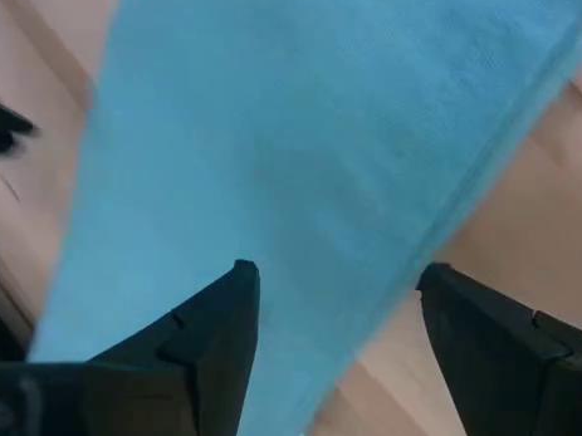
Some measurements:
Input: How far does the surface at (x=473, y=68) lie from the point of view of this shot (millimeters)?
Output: Roughly 85mm.
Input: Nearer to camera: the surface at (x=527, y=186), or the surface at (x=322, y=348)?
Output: The surface at (x=527, y=186).
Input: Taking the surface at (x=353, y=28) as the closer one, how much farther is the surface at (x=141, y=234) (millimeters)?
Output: Roughly 52mm.
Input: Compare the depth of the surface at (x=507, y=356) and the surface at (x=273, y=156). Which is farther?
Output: The surface at (x=273, y=156).
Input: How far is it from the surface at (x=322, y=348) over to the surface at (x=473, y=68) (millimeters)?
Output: Roughly 85mm.
